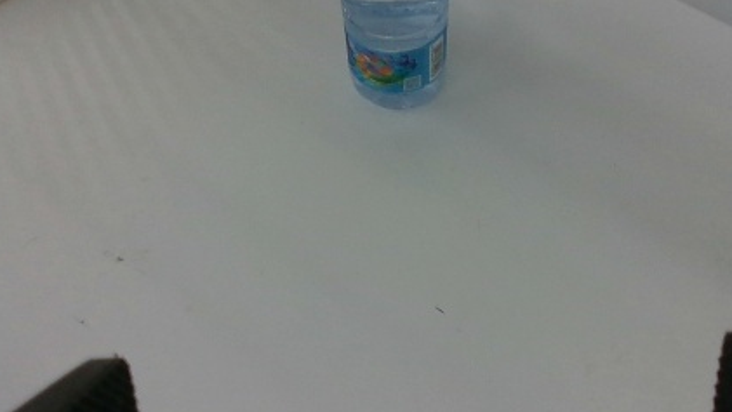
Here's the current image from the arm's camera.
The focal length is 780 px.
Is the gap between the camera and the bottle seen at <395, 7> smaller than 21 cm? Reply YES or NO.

NO.

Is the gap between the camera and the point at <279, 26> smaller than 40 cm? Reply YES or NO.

NO.

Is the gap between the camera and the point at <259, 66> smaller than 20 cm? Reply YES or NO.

NO.

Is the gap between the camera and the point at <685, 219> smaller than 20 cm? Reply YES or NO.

NO.

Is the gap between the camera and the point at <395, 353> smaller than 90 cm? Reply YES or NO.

YES.

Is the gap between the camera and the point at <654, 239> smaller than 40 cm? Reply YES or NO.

NO.

